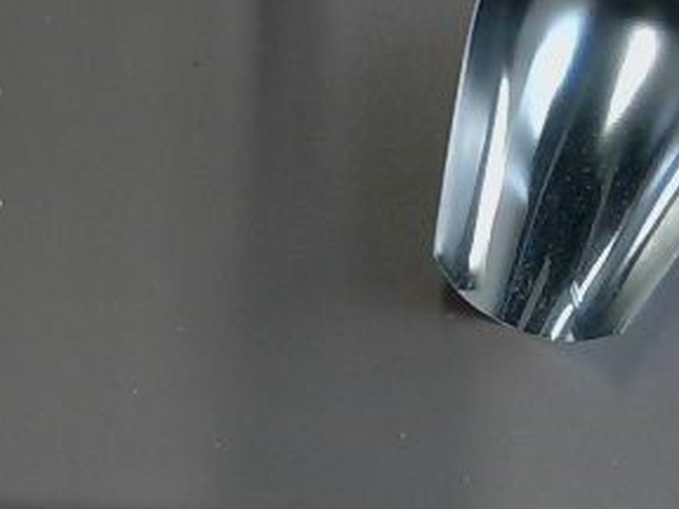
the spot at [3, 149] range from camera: 0.418 m.
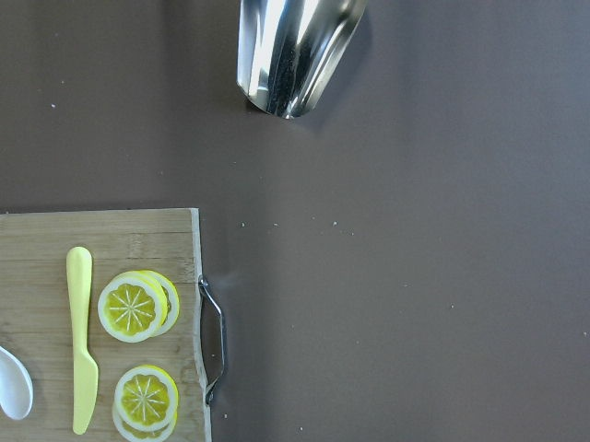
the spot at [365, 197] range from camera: 0.368 m.
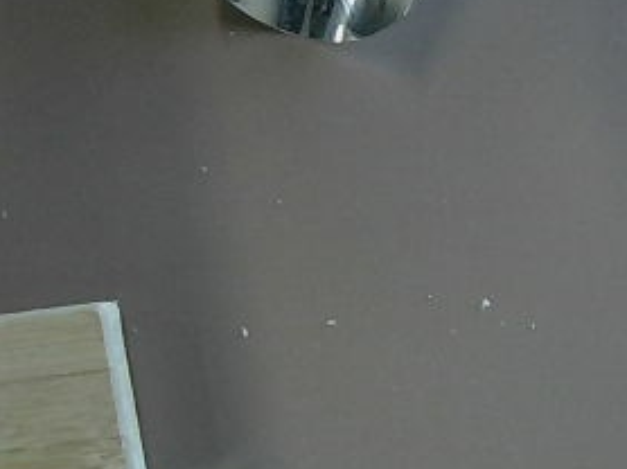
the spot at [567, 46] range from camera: 0.340 m.
